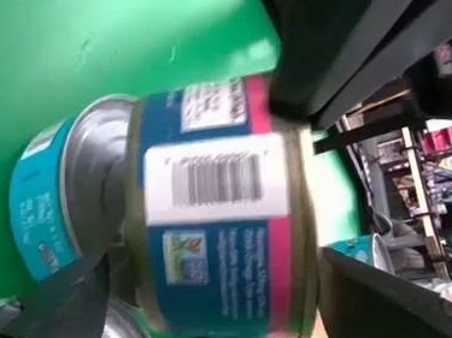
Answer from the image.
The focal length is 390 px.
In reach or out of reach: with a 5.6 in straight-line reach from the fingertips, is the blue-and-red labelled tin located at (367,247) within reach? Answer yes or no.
no
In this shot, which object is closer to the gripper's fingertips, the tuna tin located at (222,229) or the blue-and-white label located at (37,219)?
the tuna tin
